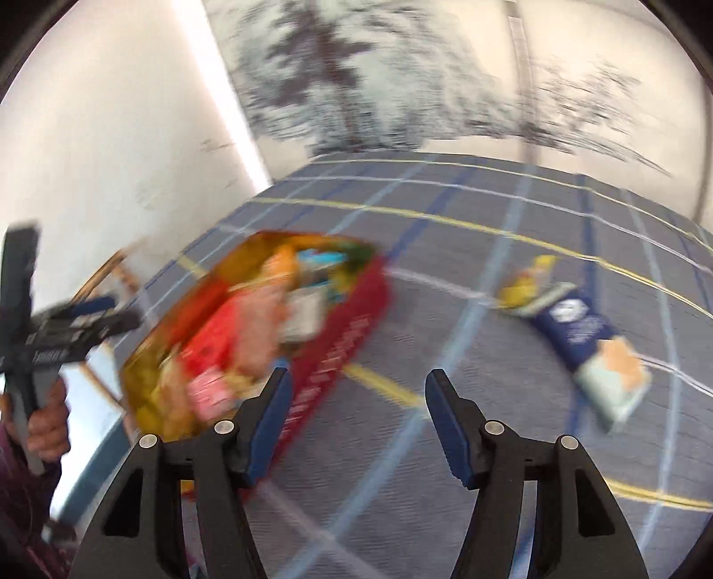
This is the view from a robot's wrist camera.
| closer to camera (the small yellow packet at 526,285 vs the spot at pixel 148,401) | the small yellow packet at 526,285 |
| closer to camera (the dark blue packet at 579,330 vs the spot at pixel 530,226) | the dark blue packet at 579,330 |
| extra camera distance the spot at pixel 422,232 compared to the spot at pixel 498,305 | 10 cm |
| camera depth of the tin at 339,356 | 19 cm |
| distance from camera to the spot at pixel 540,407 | 14 cm |
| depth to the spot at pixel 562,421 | 13 cm |
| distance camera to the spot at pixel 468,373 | 17 cm |
